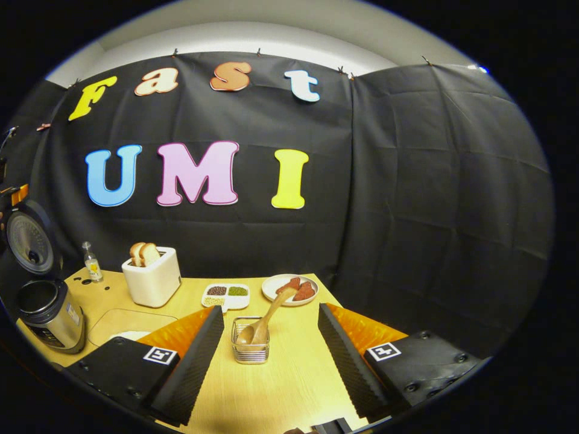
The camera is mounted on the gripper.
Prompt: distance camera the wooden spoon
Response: 35.3 centimetres.

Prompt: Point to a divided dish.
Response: (225, 294)

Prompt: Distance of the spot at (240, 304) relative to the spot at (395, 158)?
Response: 108.3 centimetres.

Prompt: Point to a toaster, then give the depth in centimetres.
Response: (152, 276), 43.6 centimetres

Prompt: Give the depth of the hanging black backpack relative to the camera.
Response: I don't see any hanging black backpack in this image.

